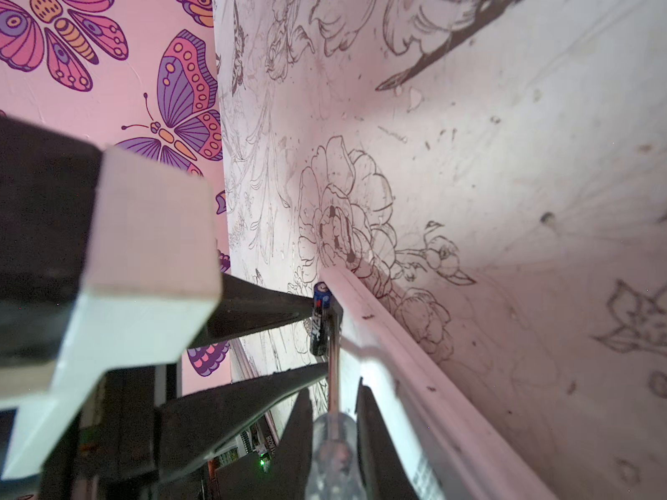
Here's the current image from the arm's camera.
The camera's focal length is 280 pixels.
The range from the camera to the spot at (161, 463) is 0.090 meters.
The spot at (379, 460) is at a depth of 0.064 meters.
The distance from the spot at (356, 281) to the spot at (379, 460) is 0.084 meters.
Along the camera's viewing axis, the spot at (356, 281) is 0.142 meters out.
